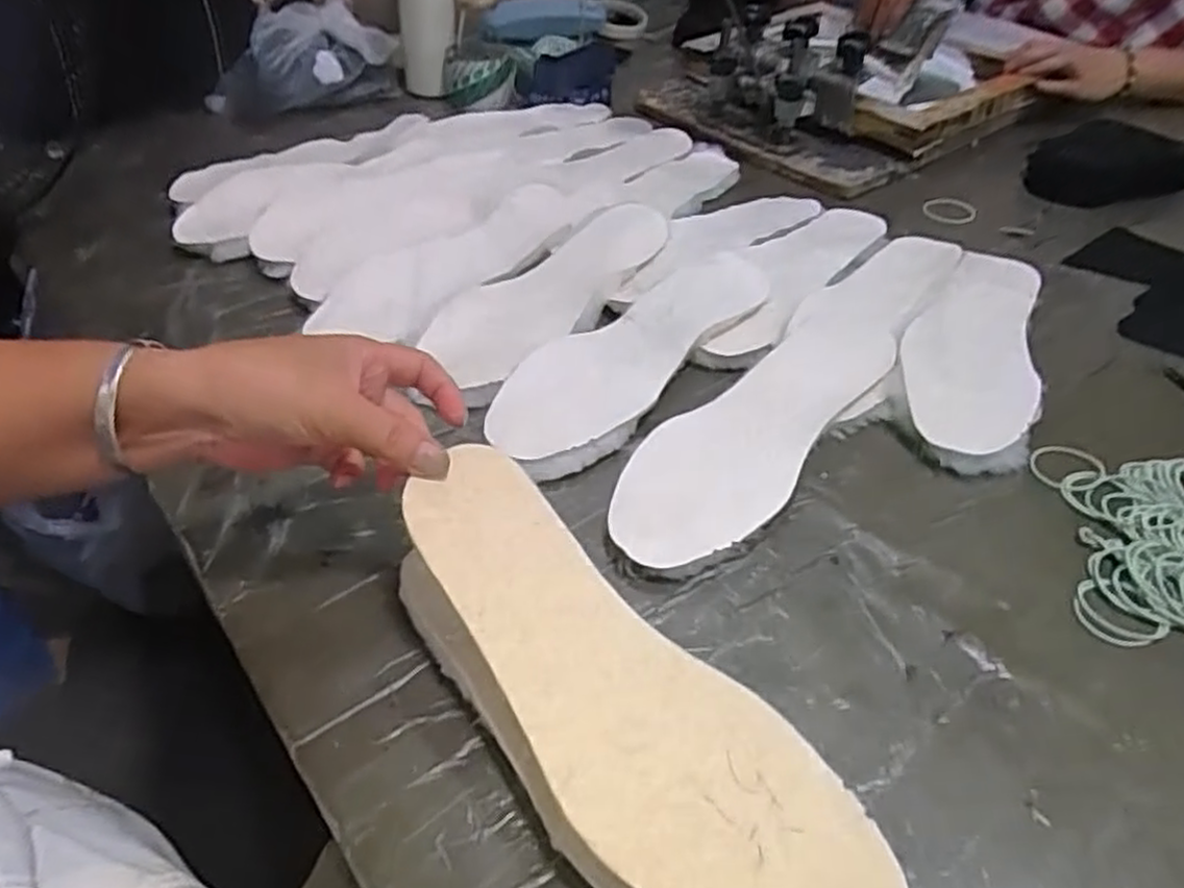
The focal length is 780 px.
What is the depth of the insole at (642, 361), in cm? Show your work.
Endpoints: (727, 254), (518, 463)
Real size ≈ 21.0 cm
Apparent size = √((727 − 518)² + (463 − 254)²) = 296 px
Distance = focal length × real size ÷ apparent size = 780 × 21.0 ÷ 296 = 55.3 cm
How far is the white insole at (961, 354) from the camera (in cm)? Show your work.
Endpoints: (970, 252), (970, 456)
Real size ≈ 14.8 cm
Apparent size = 456 − 252 = 204 px
Distance = focal length × real size ÷ apparent size = 780 × 14.8 ÷ 204 = 56.6 cm
